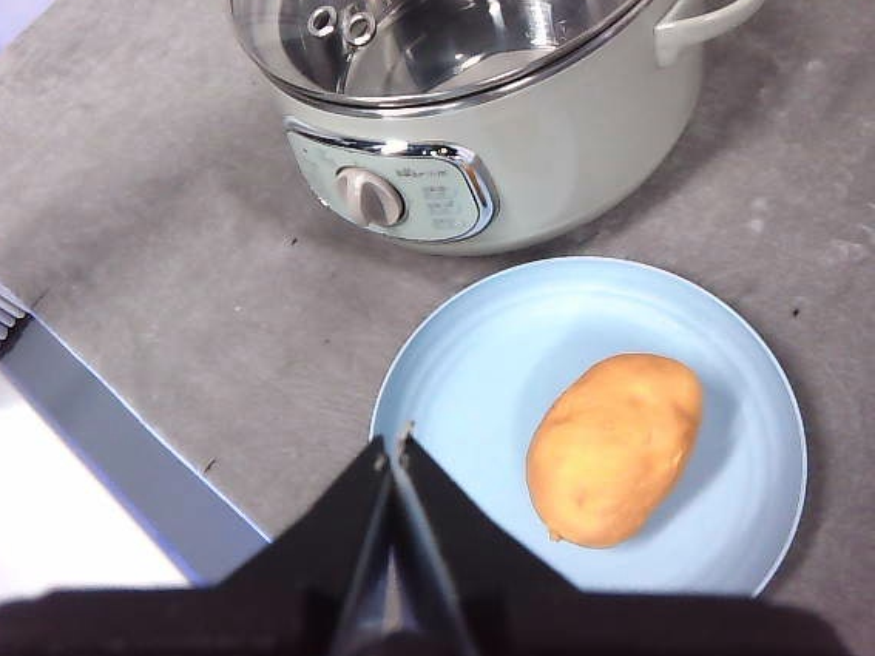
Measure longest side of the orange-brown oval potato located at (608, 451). 0.09 m.
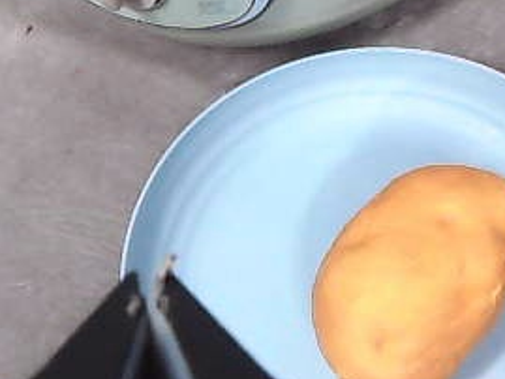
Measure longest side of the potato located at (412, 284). 0.09 m.
